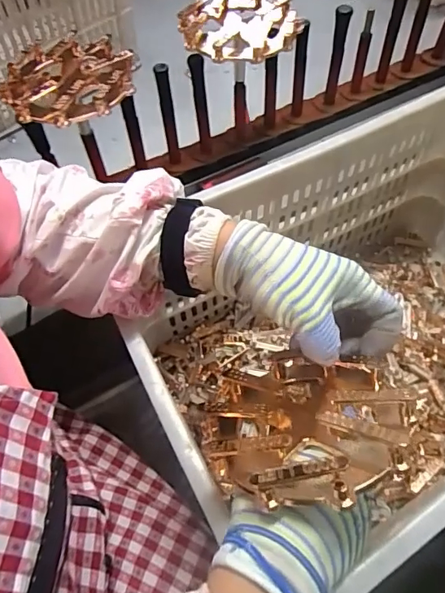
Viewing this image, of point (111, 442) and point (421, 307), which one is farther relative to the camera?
point (421, 307)

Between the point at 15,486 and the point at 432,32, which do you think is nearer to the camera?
the point at 15,486

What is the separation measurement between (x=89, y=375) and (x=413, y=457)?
415 millimetres

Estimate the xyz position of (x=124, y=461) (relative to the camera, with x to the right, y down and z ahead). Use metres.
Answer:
(-0.100, 0.166, 0.491)

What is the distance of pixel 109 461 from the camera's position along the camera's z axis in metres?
0.489

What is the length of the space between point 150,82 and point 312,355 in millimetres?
699

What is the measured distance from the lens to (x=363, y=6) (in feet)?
3.011

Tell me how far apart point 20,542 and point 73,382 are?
1.311 ft

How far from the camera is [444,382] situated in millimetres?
608

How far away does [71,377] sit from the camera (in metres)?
0.639

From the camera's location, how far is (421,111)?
0.553 metres

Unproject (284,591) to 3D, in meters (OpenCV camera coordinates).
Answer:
(0.033, 0.156, 0.268)

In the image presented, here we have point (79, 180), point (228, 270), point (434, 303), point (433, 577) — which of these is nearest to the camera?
point (228, 270)

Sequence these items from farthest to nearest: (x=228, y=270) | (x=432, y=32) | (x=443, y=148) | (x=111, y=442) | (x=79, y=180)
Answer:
(x=432, y=32) > (x=443, y=148) > (x=111, y=442) > (x=79, y=180) > (x=228, y=270)

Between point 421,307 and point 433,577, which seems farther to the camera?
point 433,577

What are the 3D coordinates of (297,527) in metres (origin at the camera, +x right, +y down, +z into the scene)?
(0.043, 0.132, 0.285)

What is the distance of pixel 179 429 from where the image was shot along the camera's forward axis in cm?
36.7

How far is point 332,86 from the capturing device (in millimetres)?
679

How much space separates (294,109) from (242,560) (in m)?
0.593

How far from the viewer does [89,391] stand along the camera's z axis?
2.155 ft

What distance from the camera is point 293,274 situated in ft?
1.096

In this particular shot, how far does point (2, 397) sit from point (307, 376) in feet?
0.725

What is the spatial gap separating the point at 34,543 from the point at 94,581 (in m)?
0.152
